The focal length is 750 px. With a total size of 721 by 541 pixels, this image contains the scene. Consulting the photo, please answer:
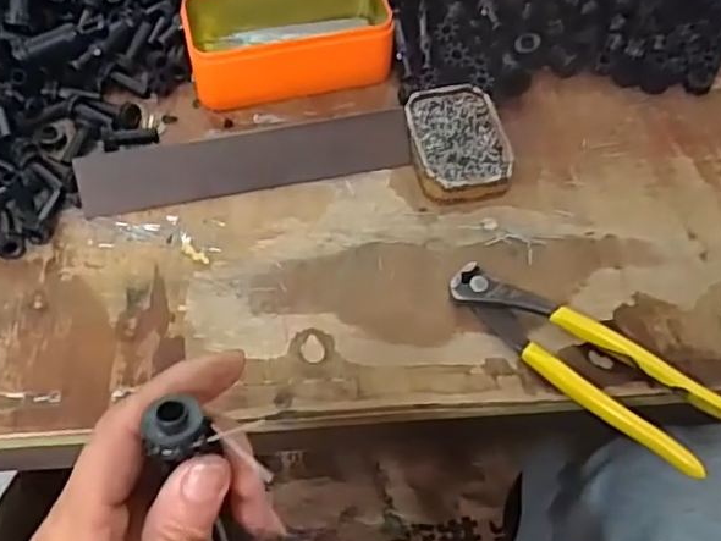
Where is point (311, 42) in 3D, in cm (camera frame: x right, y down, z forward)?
(-3.5, -16.0, 52.7)

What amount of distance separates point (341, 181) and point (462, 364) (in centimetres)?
15.2

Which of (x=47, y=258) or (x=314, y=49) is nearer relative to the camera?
(x=47, y=258)

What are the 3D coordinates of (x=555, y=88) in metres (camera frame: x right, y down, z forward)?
(0.140, -0.131, 0.548)

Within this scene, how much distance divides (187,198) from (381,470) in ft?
2.384

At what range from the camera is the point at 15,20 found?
0.528m

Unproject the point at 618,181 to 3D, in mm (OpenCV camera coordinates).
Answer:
(171, -59, 503)

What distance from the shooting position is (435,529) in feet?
3.490

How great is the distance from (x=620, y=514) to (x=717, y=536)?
57 millimetres

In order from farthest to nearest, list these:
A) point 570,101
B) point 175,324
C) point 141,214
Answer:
point 570,101 > point 141,214 > point 175,324

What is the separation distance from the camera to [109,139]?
19.69 inches

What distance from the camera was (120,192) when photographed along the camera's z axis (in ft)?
1.607

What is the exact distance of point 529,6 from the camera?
550 millimetres

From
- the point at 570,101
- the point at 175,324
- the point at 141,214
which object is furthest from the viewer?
the point at 570,101

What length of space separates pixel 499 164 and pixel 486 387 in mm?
155

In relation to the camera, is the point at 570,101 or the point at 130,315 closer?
the point at 130,315

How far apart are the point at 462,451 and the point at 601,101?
68.4 centimetres

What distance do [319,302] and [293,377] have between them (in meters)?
0.053

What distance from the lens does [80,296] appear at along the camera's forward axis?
44.8cm

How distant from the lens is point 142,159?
0.501 metres

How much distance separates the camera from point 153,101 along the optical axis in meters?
0.535

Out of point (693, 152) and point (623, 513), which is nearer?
point (623, 513)

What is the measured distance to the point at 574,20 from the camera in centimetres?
54.3
